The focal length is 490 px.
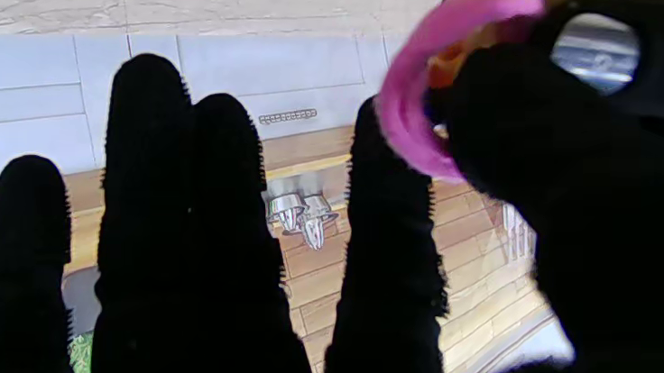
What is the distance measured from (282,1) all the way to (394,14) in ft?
0.507

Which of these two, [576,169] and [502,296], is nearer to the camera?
[576,169]

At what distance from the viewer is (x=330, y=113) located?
576 millimetres

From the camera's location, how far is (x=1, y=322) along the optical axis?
0.095 m

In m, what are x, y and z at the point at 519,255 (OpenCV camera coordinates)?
(0.252, 0.092, 0.765)

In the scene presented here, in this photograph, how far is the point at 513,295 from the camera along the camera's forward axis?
2.477ft

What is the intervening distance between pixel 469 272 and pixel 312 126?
28.9 centimetres

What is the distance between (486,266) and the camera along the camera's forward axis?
2.332 ft

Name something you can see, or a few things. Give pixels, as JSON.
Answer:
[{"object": "pink elastic band", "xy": [419, 74]}]

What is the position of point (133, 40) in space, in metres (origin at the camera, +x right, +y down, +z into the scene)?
(-0.179, -0.132, 0.413)

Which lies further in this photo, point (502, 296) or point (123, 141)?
point (502, 296)

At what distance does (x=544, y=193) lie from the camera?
72 millimetres

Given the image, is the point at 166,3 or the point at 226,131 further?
the point at 166,3

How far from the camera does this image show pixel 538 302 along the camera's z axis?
79.8 cm

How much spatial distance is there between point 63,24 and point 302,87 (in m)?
0.277

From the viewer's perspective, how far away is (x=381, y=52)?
641 millimetres

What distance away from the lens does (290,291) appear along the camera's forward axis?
19.86 inches

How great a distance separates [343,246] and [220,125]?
0.452 m
